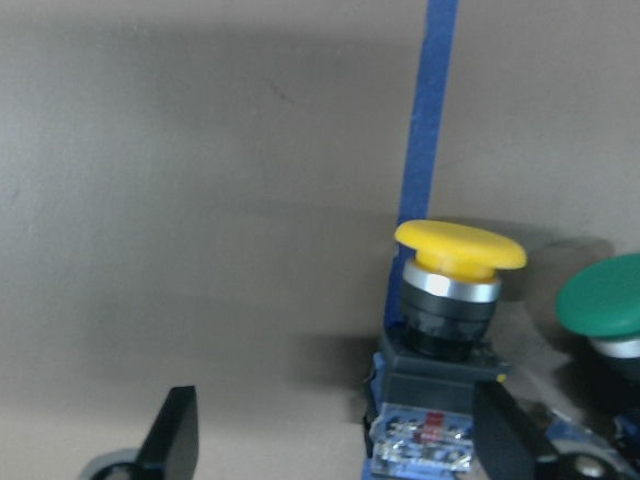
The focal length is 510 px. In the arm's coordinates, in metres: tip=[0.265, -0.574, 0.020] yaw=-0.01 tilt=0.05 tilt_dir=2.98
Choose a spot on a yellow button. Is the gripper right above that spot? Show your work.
Yellow button: at (460, 252)
Going straight down, the gripper lands at: (329, 368)
Gap right in the picture ≈ 0.038 m
Gap up in the picture ≈ 0.048 m
Picture right, in the arm's axes = (cos(yaw), sin(yaw)) = (cos(-0.01), sin(-0.01)) = (1.000, -0.010)
Picture up, in the arm's axes = (-sin(yaw), cos(yaw)) = (0.010, 1.000)
Move = gap right · picture right + gap up · picture up = 0.038 · (1.000, -0.010) + 0.048 · (0.010, 1.000) = (0.038, 0.048) m
Goal = tip + move = (0.265, -0.574) + (0.038, 0.048) = (0.303, -0.526) m
Length of the move = √(0.038² + 0.048²) = 0.061 m
Lined up (within 0.02 m)? 0.061 ≥ 0.02, so no
